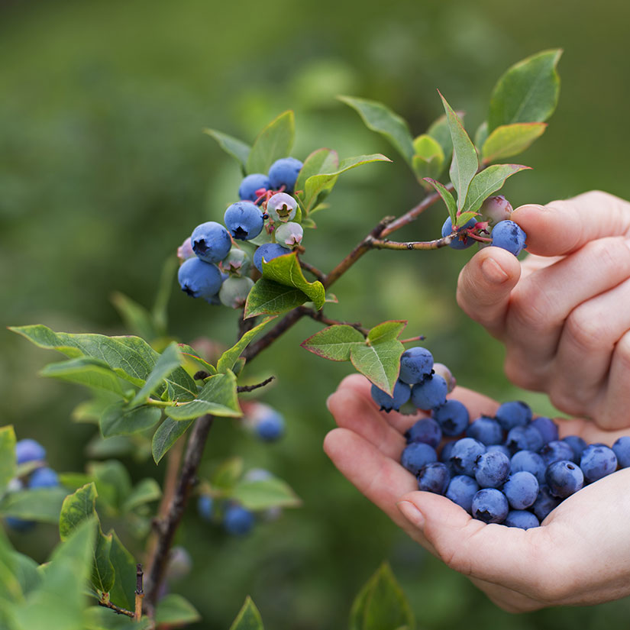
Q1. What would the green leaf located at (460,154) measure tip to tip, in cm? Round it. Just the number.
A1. 4

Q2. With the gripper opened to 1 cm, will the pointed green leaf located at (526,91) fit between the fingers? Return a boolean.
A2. False

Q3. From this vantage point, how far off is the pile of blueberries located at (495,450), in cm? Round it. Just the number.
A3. 38

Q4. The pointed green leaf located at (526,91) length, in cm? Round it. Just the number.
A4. 4

